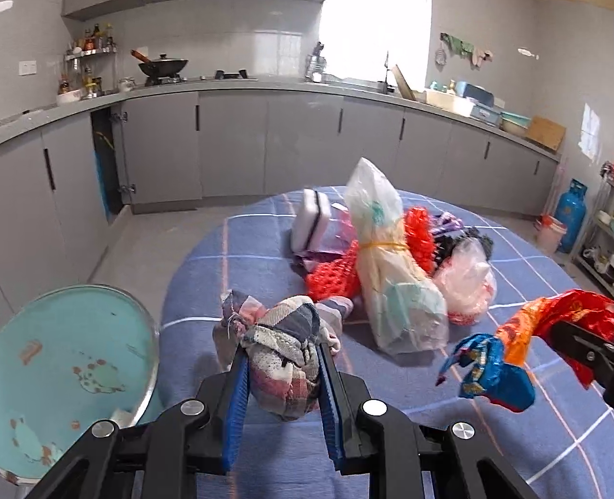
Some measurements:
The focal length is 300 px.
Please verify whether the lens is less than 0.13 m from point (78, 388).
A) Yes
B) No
B) No
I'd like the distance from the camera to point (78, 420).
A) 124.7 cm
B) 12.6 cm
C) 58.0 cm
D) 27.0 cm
D) 27.0 cm
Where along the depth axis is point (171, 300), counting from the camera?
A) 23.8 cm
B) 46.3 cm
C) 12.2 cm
A) 23.8 cm
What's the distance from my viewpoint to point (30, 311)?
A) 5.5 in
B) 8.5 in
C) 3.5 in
B) 8.5 in
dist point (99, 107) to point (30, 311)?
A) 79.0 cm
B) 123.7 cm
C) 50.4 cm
B) 123.7 cm
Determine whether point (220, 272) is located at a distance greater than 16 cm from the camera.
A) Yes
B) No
A) Yes
